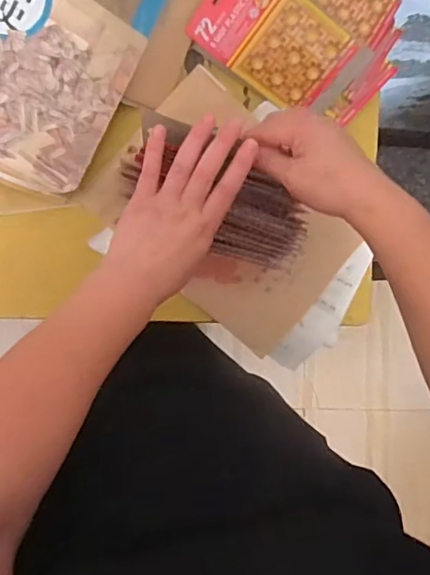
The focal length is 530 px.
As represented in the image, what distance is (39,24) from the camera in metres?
0.46

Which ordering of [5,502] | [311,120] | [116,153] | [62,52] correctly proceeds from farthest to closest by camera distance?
[116,153] → [62,52] → [311,120] → [5,502]

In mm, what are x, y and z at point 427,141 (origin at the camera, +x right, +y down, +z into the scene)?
(568, -392, 1406)

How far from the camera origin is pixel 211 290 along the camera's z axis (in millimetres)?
553

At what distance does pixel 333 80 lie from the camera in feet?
1.79

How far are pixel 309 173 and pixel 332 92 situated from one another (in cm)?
21.3

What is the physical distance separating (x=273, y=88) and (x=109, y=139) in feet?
0.59

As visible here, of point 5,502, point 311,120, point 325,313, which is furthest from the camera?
point 325,313

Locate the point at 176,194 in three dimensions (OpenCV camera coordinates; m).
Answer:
(-0.031, -0.076, 0.419)

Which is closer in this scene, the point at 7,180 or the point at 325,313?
the point at 7,180

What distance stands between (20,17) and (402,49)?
2.342 feet

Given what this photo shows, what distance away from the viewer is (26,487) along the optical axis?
0.29 m

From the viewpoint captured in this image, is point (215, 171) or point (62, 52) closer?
point (215, 171)

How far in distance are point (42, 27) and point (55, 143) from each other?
10.2 cm

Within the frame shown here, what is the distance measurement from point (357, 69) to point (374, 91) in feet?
0.15

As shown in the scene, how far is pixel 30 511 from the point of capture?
11.60 inches

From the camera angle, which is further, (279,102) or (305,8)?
(279,102)

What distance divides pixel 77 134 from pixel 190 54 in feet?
0.51

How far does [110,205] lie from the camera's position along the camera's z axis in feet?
1.76

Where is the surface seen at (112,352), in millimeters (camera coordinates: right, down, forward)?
(-71, 45, 371)

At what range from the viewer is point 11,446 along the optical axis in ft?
0.94

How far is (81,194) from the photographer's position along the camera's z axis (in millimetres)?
523

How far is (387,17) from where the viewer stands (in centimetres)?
53.6
